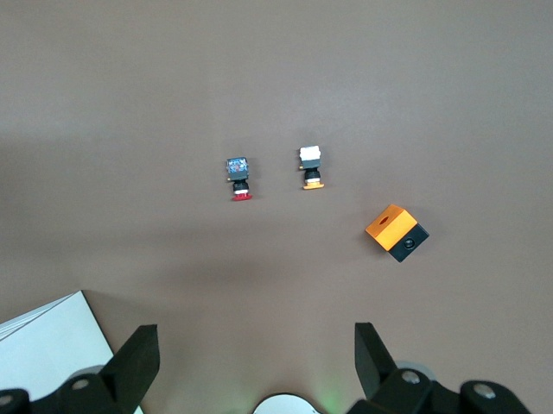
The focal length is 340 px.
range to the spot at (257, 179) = 0.639 m
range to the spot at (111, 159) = 0.638 m
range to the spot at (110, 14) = 0.598 m
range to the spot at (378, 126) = 0.619 m
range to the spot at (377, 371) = 0.115 m
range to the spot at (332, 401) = 0.707 m
